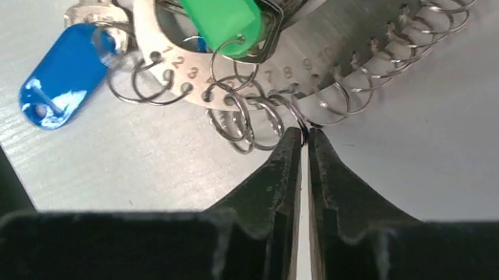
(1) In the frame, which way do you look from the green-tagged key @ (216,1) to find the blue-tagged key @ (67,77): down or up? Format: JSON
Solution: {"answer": "down"}
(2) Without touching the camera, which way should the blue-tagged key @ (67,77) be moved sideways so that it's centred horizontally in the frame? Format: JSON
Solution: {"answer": "right"}
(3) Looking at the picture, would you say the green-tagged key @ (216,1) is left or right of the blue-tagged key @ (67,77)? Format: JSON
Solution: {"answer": "right"}
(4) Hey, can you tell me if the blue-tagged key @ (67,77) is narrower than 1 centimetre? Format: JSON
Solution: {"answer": false}
